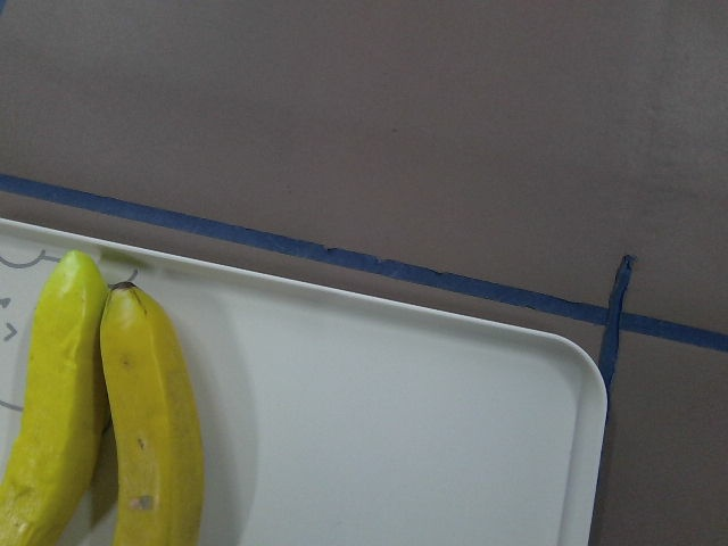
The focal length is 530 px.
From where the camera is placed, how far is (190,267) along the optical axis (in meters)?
0.294

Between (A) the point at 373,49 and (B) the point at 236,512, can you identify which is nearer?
(B) the point at 236,512

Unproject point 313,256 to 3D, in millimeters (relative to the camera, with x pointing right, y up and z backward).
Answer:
(-29, 11, -301)

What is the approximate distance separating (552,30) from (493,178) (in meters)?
0.101

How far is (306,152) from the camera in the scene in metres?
0.310

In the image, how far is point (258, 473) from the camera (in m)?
0.282

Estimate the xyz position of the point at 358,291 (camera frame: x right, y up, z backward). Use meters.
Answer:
(-0.003, -0.009, -0.298)

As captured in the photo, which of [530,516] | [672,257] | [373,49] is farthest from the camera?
[373,49]

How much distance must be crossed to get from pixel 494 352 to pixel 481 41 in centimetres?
18.6

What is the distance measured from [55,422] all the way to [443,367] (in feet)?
0.643

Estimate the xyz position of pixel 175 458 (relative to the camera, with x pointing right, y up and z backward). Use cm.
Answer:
(-8.9, -8.6, -24.9)

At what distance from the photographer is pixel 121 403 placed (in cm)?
25.1

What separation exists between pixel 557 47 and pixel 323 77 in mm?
143

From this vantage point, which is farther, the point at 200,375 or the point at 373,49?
the point at 373,49

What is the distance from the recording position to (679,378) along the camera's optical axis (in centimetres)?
29.0

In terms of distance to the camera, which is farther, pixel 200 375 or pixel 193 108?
pixel 193 108

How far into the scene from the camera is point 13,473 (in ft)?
0.831

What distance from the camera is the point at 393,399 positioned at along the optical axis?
0.287 metres

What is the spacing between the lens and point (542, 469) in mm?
281

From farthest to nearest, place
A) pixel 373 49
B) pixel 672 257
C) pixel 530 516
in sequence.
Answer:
pixel 373 49, pixel 672 257, pixel 530 516

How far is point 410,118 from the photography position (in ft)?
1.026

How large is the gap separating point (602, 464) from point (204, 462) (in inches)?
8.39

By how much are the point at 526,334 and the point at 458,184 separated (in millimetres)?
93
